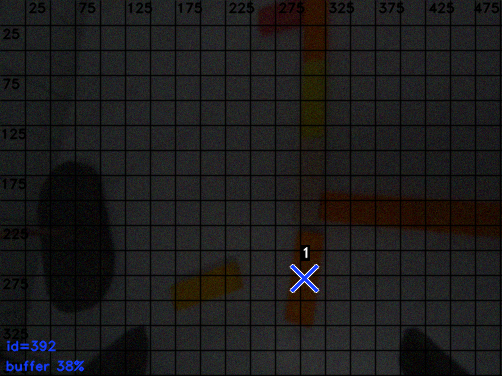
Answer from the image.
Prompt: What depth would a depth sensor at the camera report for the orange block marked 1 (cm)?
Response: 26.9cm.

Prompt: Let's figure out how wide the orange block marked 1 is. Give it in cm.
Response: 2.9cm.

